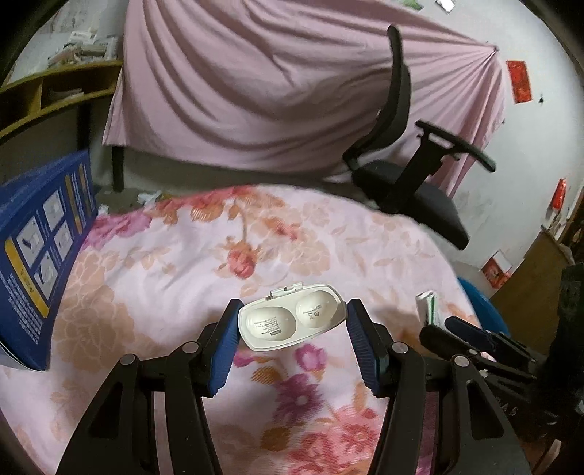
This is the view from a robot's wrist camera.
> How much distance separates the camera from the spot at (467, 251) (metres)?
Approximately 1.490 metres.
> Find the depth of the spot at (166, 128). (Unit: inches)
Approximately 29.0 inches.
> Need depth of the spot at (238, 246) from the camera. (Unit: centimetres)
Approximately 18.8 centimetres.
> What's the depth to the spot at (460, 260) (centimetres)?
Approximately 155.0 centimetres.
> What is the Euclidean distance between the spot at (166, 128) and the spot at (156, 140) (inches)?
Approximately 2.8 inches.
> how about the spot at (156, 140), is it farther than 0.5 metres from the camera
Yes.
